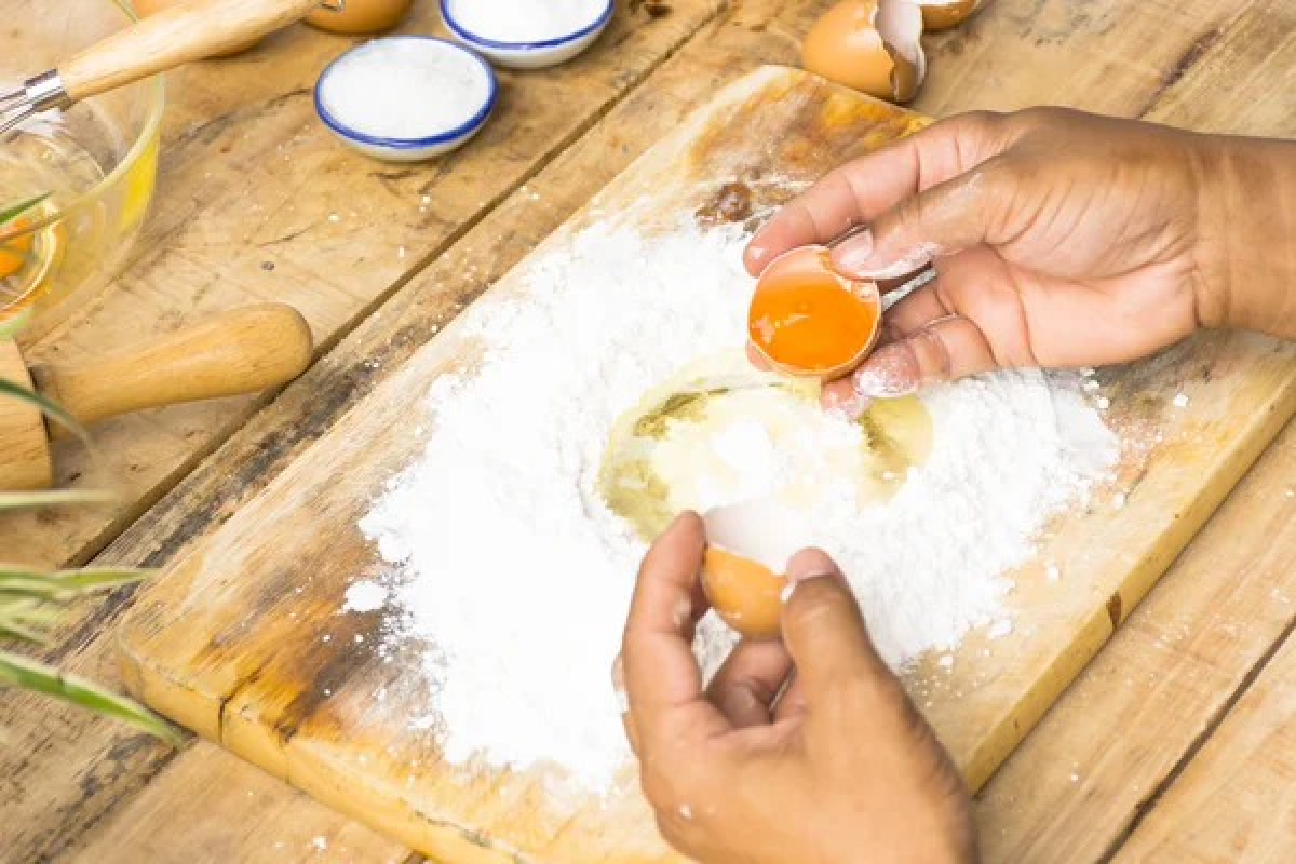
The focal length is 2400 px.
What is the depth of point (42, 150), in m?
0.976
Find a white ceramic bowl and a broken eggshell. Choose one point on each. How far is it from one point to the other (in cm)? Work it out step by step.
White ceramic bowl: pixel (411, 143), depth ~ 98.1 cm
Broken eggshell: pixel (813, 316), depth ~ 87.2 cm
Difference across the image ~ 17.4 cm
Depth difference = 98.1 - 87.2 = 10.9 cm
Distance = sqrt(difference across the image**2 + depth difference**2) = sqrt(17.4**2 + 10.9**2) = 20.5 cm
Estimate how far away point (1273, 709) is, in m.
0.815
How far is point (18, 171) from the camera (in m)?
0.967
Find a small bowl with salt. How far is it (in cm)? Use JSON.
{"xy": [407, 98], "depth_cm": 100.1}
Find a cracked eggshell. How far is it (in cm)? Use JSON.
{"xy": [750, 562], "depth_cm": 76.5}
